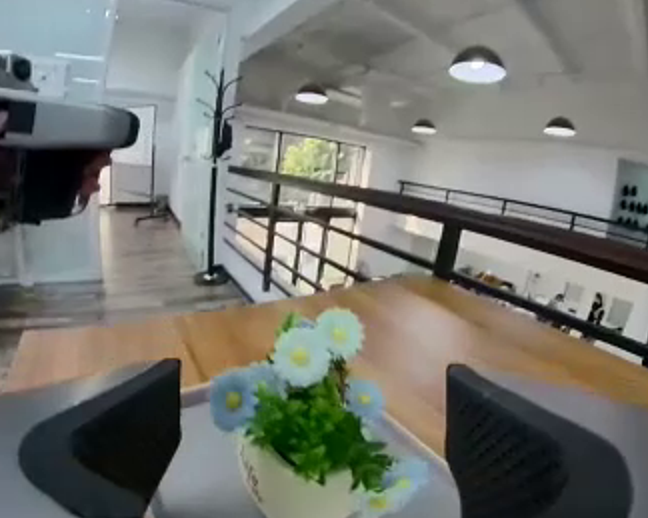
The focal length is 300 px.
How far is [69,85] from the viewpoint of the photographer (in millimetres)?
1580

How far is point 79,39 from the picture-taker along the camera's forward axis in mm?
1502

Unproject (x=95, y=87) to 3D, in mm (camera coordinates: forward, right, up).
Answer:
(1694, -1714, 1255)

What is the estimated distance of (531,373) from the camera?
18.82 inches

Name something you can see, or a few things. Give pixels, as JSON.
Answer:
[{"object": "potted flower", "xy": [307, 451]}]

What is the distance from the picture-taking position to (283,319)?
587 millimetres

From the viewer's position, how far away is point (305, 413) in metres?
0.198

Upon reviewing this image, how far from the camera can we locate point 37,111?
0.378 feet

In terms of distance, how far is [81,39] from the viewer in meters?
1.508

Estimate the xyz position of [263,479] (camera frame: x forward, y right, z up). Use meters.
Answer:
(0.208, -0.045, -0.172)

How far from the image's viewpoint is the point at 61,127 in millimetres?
124
